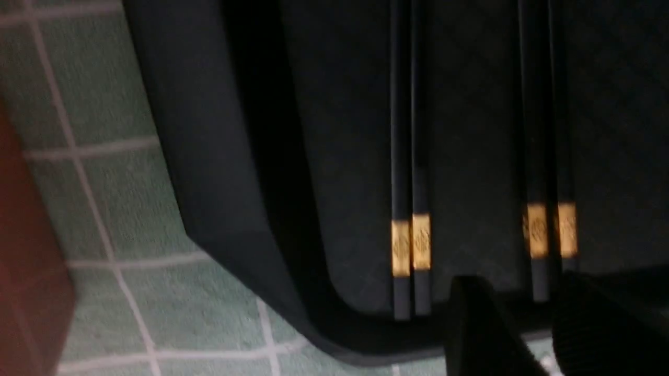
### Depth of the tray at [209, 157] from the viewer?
The depth is 124 mm.

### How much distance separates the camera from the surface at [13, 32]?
The camera is 145 mm from the surface at [13, 32].

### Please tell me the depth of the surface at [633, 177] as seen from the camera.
Roughly 170 mm from the viewpoint.

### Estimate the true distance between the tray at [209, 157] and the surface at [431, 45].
~80 mm

